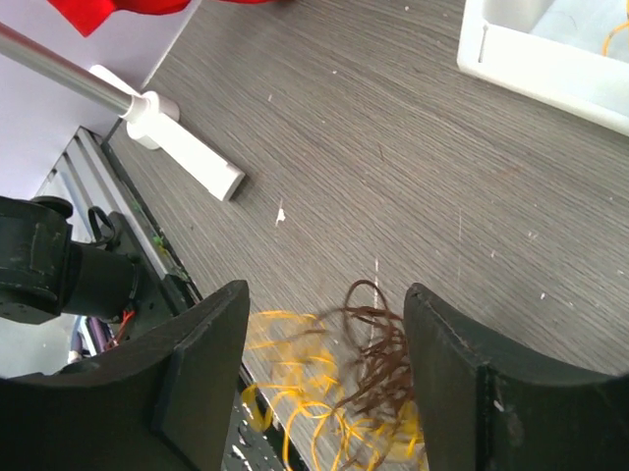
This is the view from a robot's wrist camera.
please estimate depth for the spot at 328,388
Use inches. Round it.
11 inches.
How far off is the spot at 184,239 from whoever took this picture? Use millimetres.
406 millimetres.
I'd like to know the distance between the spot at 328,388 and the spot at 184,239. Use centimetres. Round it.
21 centimetres.
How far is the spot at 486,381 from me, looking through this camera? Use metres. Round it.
0.07 metres.
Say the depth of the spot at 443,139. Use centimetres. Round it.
28 centimetres.
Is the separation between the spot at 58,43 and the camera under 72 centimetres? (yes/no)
Yes.
